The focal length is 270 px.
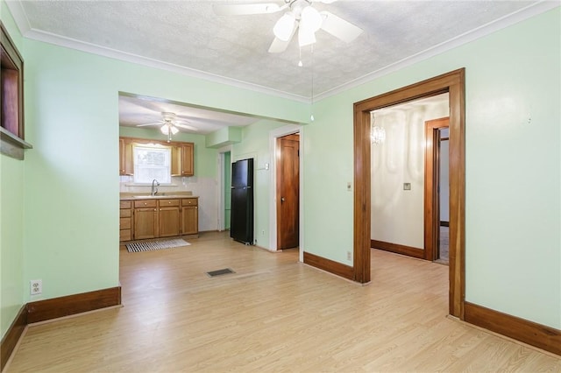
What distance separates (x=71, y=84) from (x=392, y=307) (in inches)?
144

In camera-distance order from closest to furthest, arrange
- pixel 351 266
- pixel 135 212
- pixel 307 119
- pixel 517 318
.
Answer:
pixel 517 318 < pixel 351 266 < pixel 307 119 < pixel 135 212

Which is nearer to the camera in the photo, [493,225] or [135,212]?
[493,225]

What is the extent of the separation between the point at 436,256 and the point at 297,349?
10.8 feet

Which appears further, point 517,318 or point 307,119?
point 307,119

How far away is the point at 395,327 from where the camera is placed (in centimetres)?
222

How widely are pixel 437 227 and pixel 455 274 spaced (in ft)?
6.83

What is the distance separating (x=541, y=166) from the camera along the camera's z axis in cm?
194

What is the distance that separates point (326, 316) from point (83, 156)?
267 cm

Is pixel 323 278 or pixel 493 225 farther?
pixel 323 278

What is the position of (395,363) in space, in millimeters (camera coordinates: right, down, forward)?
(763, 1175, 1768)

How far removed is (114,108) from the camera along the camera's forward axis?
2.60 m

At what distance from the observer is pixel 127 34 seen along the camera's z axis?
2264 millimetres

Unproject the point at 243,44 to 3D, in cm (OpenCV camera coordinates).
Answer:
(-34, -129, 242)

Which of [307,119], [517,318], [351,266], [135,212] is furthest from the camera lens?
[135,212]

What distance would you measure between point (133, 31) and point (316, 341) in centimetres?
290

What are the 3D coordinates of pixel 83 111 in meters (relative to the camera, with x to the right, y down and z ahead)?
(-1.82, -0.69, 2.47)

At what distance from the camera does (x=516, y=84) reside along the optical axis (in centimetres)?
206

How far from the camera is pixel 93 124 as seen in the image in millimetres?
2506

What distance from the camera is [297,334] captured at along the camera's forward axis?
83.5 inches

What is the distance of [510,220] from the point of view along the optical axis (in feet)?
6.85

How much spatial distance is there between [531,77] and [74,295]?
416cm

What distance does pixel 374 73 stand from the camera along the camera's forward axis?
3.08 metres
